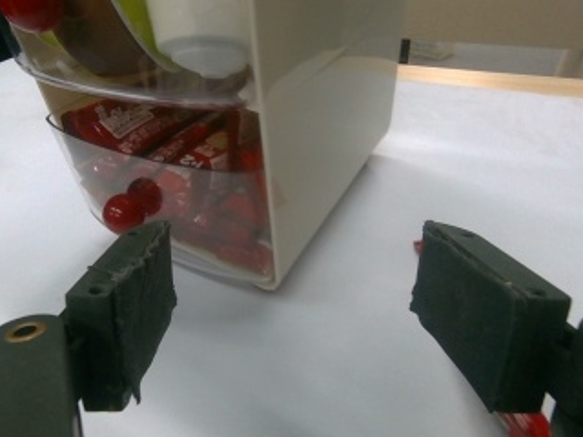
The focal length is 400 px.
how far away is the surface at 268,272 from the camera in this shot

It's 16.9 centimetres away.

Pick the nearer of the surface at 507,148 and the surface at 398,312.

The surface at 398,312 is in front.

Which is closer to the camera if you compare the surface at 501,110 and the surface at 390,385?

It's the surface at 390,385.

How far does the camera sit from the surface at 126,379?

Estimated at 6.8 centimetres.

